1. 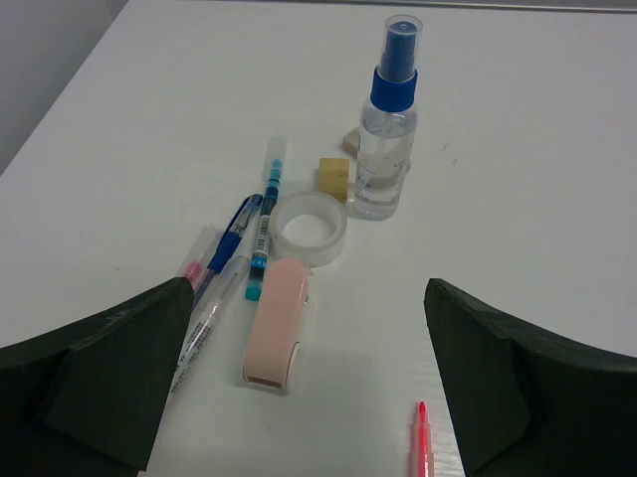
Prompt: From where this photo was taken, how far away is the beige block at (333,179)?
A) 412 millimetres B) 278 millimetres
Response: B) 278 millimetres

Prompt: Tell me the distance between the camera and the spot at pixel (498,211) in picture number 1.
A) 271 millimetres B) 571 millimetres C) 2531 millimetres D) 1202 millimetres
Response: A) 271 millimetres

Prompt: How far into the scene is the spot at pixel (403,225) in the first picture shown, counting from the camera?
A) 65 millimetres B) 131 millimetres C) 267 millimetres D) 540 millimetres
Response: C) 267 millimetres

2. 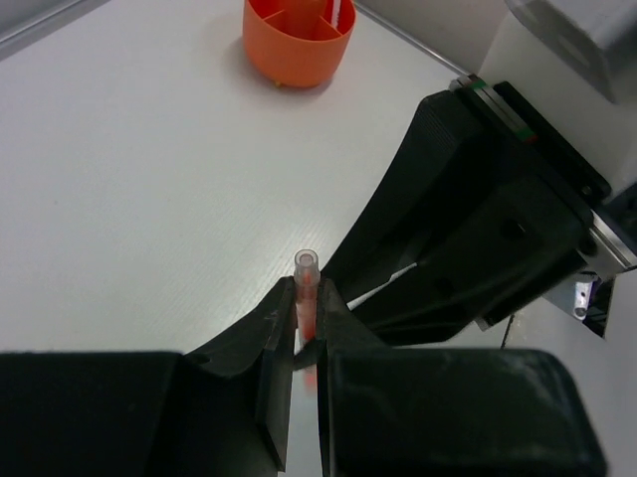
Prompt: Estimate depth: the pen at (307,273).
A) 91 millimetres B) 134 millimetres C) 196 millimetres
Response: B) 134 millimetres

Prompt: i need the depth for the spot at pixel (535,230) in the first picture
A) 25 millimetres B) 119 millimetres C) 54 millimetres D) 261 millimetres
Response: D) 261 millimetres

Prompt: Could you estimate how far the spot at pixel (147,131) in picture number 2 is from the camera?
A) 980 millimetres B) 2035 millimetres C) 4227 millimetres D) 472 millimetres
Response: D) 472 millimetres

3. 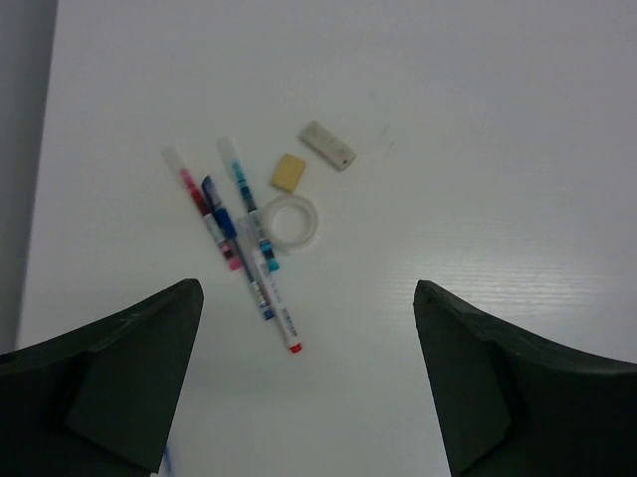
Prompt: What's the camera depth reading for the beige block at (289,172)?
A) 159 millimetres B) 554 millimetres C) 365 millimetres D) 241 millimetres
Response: C) 365 millimetres

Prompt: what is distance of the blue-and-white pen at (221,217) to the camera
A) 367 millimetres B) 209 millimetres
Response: A) 367 millimetres

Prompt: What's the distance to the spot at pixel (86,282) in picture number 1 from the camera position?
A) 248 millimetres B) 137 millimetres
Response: A) 248 millimetres

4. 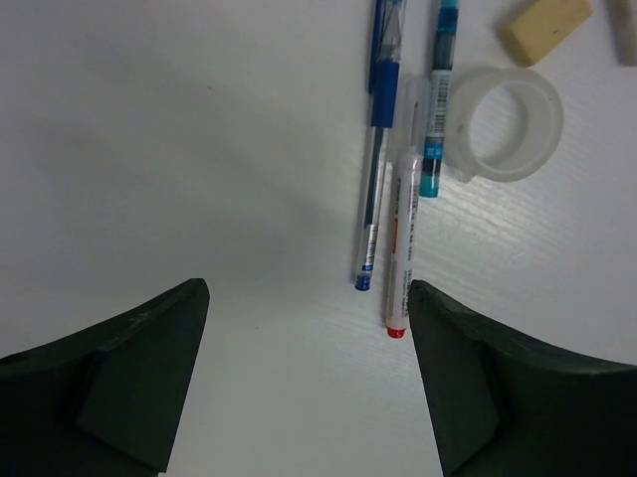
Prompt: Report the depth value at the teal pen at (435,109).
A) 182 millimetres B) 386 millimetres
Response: A) 182 millimetres

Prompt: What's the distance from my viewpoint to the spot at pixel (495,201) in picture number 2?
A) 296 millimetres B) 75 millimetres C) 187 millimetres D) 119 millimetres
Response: D) 119 millimetres

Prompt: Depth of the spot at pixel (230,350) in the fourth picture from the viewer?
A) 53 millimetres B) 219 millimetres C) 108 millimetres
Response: B) 219 millimetres

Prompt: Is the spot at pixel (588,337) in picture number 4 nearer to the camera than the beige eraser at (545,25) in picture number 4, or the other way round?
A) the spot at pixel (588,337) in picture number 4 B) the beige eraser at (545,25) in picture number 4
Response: B) the beige eraser at (545,25) in picture number 4

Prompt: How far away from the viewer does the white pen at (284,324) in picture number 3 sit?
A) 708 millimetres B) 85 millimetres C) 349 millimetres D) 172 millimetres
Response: C) 349 millimetres

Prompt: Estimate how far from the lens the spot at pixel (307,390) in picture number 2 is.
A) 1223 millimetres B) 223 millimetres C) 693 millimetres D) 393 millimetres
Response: D) 393 millimetres

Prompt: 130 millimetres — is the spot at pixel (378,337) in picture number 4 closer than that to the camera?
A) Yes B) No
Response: B) No

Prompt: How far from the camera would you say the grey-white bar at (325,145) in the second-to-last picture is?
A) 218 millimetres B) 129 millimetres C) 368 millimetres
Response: C) 368 millimetres

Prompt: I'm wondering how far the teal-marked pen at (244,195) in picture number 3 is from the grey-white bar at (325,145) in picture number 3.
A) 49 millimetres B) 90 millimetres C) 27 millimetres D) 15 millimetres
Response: B) 90 millimetres

